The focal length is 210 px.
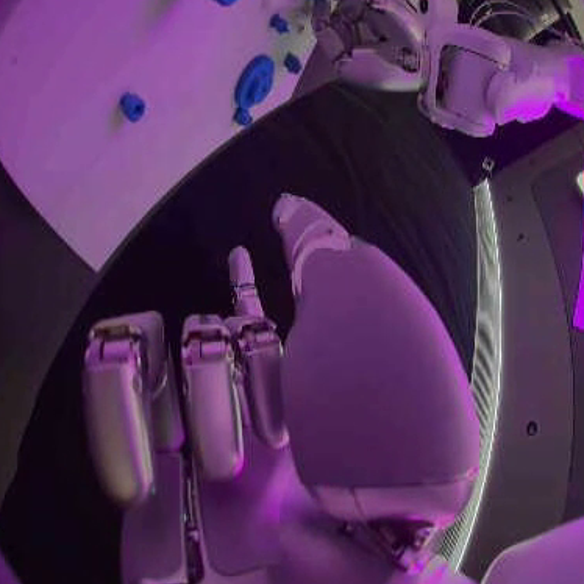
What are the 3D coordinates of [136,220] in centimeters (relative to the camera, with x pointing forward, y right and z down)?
(19.9, -17.9, -6.5)

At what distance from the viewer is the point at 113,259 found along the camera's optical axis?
19.4 cm

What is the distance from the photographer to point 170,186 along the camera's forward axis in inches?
8.81

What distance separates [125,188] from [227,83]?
0.134m

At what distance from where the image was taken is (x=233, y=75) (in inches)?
6.93

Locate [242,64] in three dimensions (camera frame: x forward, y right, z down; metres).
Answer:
(0.173, -0.055, -0.196)

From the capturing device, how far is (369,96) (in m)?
1.142

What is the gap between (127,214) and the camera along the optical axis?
6.89 inches

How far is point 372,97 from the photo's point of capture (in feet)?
3.794

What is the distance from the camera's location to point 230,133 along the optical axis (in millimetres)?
262

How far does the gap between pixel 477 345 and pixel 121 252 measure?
72.54 inches

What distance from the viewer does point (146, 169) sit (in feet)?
0.531

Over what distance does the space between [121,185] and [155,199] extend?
0.070 metres

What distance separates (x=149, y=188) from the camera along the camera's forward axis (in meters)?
0.185

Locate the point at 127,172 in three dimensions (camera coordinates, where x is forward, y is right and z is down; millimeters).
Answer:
(139, -144, -83)

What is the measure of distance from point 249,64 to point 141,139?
0.447 ft
